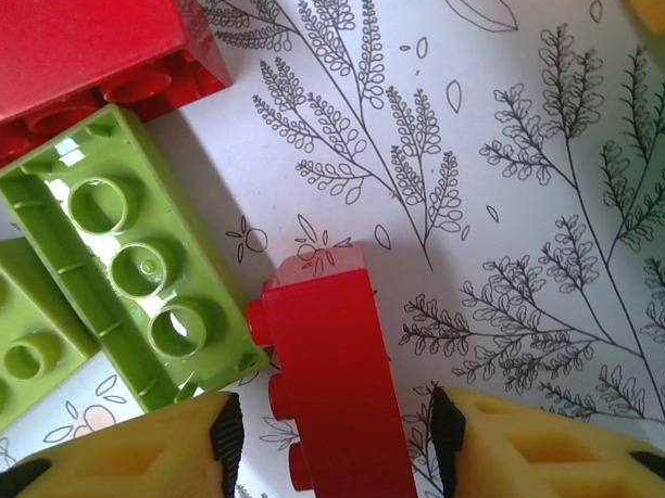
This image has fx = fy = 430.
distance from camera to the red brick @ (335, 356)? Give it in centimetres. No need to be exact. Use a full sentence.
Measured from the camera, the red brick @ (335, 356) is 8 cm away.

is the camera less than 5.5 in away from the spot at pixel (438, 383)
yes

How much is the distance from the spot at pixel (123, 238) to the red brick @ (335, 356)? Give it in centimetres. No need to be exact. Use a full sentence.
In the real scene, the spot at pixel (123, 238) and the red brick @ (335, 356) are separated by 6 cm, point to point.

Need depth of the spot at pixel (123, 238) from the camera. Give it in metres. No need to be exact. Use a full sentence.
Along the camera's viewing axis, the spot at pixel (123, 238) is 0.09 m out.

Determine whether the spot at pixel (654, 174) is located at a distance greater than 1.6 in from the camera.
yes

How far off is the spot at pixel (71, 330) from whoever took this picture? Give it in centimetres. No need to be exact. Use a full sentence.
Measured from the camera, the spot at pixel (71, 330) is 9 cm away.

